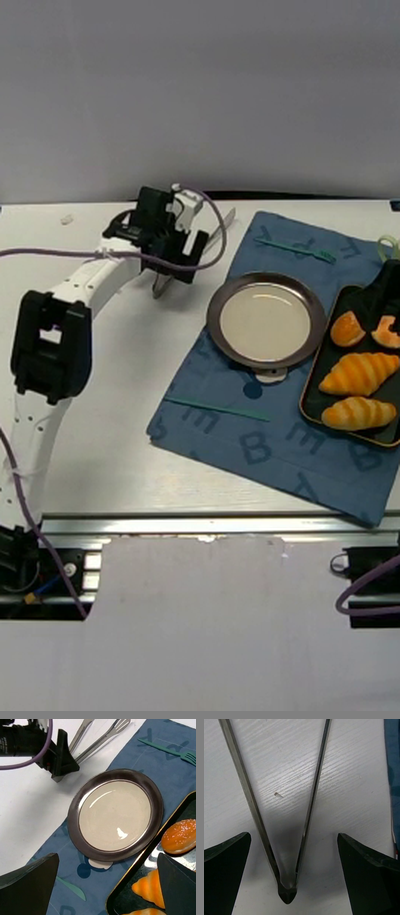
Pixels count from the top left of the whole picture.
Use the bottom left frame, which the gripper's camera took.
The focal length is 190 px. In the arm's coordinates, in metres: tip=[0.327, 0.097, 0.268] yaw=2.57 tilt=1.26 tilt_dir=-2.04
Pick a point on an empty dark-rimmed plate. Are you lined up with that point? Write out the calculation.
Empty dark-rimmed plate: pixel (115, 812)
Going straight down, the gripper lands at: (149, 885)
Error right in the picture ≈ -0.072 m
Error up in the picture ≈ 0.170 m
Picture right, in the arm's axes = (cos(yaw), sin(yaw)) = (cos(2.57), sin(2.57)) = (-0.841, 0.541)
Picture up, in the arm's axes = (-sin(yaw), cos(yaw)) = (-0.541, -0.841)
Move = error right · picture right + error up · picture up = -0.072 · (-0.841, 0.541) + 0.170 · (-0.541, -0.841) = (-0.031, -0.182) m
Target = tip + move = (0.327, 0.097) + (-0.031, -0.182) = (0.296, -0.085) m
Distance to move = √((-0.031)² + (-0.182)²) = 0.185 m
Lined up (within 0.02 m)? 0.185 ≥ 0.02, so no
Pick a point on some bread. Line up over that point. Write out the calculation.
Bread: pixel (182, 835)
Going straight down, the gripper lands at: (149, 885)
Error right in the picture ≈ 0.066 m
Error up in the picture ≈ 0.084 m
Picture right, in the arm's axes = (cos(yaw), sin(yaw)) = (cos(2.57), sin(2.57)) = (-0.841, 0.541)
Picture up, in the arm's axes = (-sin(yaw), cos(yaw)) = (-0.541, -0.841)
Move = error right · picture right + error up · picture up = 0.066 · (-0.841, 0.541) + 0.084 · (-0.541, -0.841) = (-0.101, -0.035) m
Target = tip + move = (0.327, 0.097) + (-0.101, -0.035) = (0.226, 0.062) m
Distance to move = √((-0.101)² + (-0.035)²) = 0.107 m
Already lined up (within 0.02 m)? 0.107 ≥ 0.02, so no
